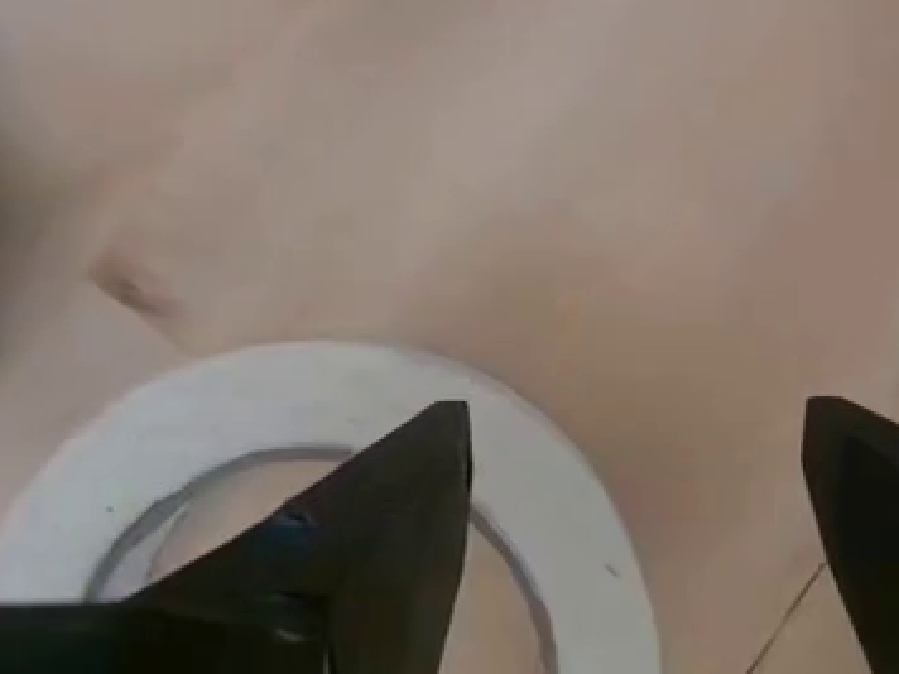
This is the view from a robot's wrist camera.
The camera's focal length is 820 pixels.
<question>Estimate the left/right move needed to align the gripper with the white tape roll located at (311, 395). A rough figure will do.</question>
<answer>5 centimeters left</answer>
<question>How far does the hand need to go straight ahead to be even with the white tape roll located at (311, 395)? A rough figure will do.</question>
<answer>roughly 3 centimeters</answer>
